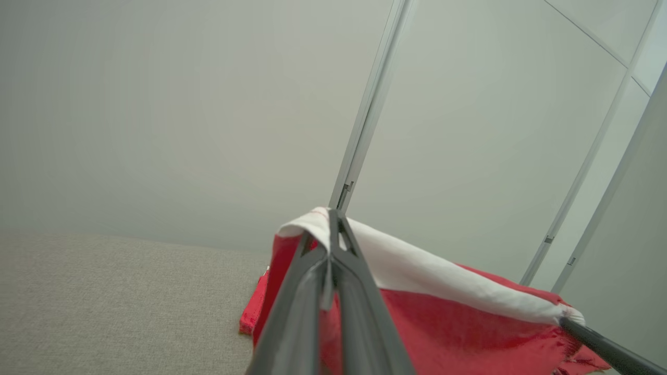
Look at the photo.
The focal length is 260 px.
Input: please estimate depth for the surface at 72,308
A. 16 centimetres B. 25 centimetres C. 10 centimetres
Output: B
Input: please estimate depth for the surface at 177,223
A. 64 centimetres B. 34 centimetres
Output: A
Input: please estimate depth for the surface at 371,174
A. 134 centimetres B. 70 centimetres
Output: B
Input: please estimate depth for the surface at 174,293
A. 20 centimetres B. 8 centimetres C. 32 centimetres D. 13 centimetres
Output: C
